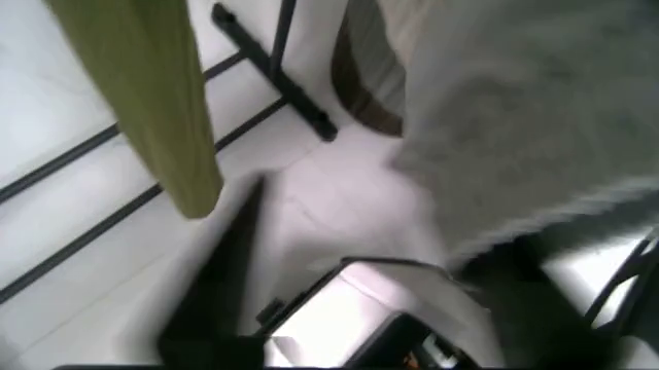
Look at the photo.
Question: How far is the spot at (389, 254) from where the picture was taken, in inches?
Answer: Around 29.1 inches.

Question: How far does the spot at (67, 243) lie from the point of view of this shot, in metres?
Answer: Roughly 0.578 metres.

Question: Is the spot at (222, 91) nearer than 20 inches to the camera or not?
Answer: no

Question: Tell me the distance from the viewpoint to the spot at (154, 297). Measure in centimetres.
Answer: The depth is 59.2 centimetres.

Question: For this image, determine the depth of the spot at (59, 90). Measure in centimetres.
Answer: Its depth is about 64.5 centimetres.

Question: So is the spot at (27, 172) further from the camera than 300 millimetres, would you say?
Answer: yes

